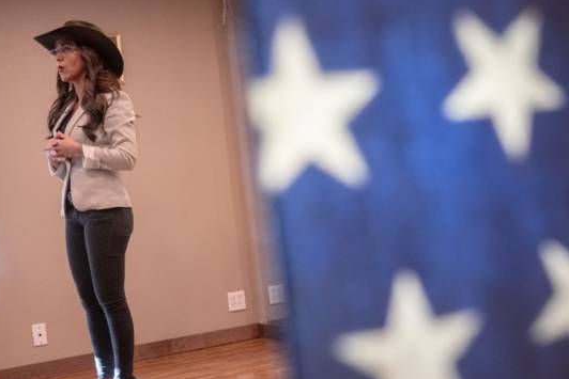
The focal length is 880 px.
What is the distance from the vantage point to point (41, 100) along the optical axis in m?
4.28

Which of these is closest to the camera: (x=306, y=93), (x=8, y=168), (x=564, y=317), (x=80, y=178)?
(x=306, y=93)

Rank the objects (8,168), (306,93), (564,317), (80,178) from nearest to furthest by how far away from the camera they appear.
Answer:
(306,93) < (564,317) < (80,178) < (8,168)

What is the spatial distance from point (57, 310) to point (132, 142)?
1.72 meters

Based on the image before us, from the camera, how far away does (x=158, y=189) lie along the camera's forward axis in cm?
456

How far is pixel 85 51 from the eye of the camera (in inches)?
112

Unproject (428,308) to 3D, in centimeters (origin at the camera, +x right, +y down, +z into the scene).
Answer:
(15, 12, 91)

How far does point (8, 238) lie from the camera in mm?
4163

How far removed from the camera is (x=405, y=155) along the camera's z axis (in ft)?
2.97

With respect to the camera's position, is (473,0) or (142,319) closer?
(473,0)

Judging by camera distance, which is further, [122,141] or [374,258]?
[122,141]

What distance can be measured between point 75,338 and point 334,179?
3.66 metres

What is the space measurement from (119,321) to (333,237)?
2.09 metres

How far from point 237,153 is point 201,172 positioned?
0.82 ft

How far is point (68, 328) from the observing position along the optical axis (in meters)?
4.27

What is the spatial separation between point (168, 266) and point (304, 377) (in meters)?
3.81

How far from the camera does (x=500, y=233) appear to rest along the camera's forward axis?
38.2 inches

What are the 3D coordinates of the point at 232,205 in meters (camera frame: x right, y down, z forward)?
(-0.28, 0.09, 4.78)

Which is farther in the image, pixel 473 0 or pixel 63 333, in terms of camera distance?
pixel 63 333

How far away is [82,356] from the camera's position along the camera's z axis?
4.28 meters

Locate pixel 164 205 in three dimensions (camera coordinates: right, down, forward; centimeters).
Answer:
(-63, 8, 458)

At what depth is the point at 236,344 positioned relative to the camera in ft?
15.1

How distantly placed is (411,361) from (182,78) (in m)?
3.94
